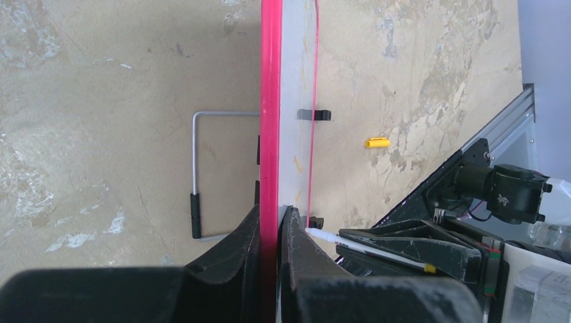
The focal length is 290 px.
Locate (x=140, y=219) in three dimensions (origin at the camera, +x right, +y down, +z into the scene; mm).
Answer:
(-161, 59, 309)

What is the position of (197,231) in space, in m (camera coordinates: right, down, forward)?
(-0.109, 0.079, 0.340)

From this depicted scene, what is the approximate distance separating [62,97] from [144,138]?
7.5cm

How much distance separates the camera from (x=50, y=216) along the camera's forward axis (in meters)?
0.270

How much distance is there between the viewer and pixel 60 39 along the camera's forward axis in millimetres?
248

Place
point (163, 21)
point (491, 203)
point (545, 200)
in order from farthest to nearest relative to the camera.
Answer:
point (491, 203)
point (545, 200)
point (163, 21)

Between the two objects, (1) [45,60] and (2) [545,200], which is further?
(2) [545,200]

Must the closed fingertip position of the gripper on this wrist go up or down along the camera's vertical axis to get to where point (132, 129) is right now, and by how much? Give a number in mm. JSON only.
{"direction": "up", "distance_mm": 59}

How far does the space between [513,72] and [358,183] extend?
459mm

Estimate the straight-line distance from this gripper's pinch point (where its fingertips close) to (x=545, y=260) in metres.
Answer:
0.149

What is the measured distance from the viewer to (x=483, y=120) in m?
0.592

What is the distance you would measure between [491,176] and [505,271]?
0.381m

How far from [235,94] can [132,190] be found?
0.152 m

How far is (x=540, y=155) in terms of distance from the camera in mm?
716

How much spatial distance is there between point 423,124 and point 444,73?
9.7 cm

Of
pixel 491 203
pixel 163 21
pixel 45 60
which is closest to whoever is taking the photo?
pixel 45 60

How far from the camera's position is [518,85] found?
62.9 centimetres

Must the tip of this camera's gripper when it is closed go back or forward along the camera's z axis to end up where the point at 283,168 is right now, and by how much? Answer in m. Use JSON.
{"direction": "back", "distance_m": 0.031}

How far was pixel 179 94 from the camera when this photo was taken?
0.303 metres

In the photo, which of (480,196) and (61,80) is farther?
(480,196)

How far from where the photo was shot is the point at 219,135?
13.09 inches

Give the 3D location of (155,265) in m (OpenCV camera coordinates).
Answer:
(-0.154, 0.116, 0.327)

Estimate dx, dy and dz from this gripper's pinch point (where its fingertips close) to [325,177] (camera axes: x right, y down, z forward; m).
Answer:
(0.060, -0.004, 0.273)

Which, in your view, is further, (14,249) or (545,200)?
(545,200)

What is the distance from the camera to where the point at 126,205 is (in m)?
0.300

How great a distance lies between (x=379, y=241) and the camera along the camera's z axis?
0.822 ft

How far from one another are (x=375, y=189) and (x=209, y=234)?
0.898 feet
